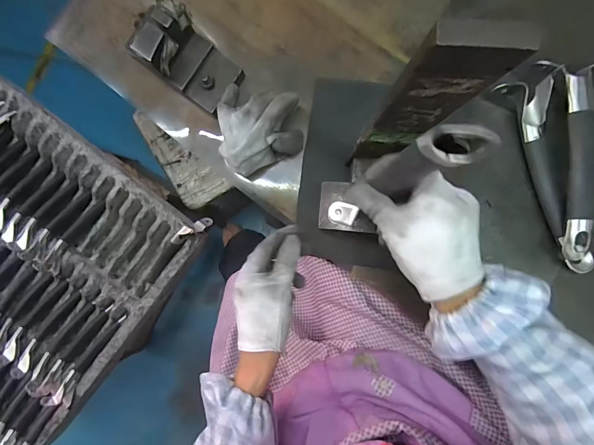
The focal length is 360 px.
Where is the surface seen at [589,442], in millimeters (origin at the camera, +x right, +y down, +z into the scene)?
(220, 167, 271)

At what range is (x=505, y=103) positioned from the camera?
41.7 cm

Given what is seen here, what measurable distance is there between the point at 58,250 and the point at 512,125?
2.431ft

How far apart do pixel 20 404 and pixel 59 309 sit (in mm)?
195

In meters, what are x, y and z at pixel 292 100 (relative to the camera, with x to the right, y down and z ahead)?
(-0.006, -0.127, 0.386)

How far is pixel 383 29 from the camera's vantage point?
1.439 feet

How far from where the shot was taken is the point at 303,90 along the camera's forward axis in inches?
17.16

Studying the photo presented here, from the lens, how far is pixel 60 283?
67.0cm

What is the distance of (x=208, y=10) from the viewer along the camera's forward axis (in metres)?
0.441

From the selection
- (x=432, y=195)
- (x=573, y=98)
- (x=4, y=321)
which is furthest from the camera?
(x=4, y=321)

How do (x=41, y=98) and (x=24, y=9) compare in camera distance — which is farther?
(x=24, y=9)

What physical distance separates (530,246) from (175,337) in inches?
46.50

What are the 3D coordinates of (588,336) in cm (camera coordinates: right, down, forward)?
(33.0, 13.2, 41.8)

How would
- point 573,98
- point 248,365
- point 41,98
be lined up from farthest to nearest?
point 41,98 > point 573,98 > point 248,365

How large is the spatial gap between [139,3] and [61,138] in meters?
0.358

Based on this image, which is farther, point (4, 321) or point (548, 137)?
point (4, 321)

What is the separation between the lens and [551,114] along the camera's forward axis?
41.0 cm

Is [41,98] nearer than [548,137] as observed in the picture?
No

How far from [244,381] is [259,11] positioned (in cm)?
42.3

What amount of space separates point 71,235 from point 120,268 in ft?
0.370

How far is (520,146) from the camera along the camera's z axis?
42.1 cm

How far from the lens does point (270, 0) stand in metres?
0.450

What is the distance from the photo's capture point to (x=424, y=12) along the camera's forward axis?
437 mm
